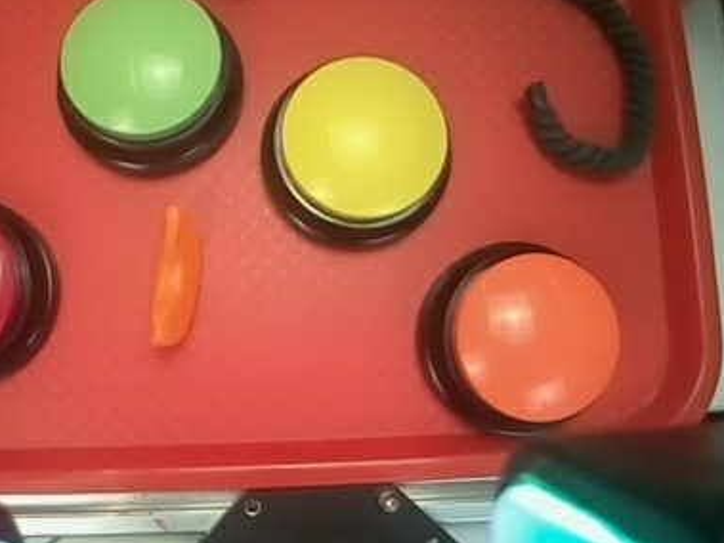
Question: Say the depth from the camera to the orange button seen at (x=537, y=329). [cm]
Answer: 26.4 centimetres

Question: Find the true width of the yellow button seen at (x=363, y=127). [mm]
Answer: 74 millimetres

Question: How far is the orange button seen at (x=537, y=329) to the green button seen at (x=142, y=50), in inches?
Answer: 8.3 inches

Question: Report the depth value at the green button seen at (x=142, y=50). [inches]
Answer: 11.0 inches

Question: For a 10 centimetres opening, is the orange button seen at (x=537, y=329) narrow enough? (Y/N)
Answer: Y

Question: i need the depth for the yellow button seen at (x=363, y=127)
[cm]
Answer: 27.6 centimetres

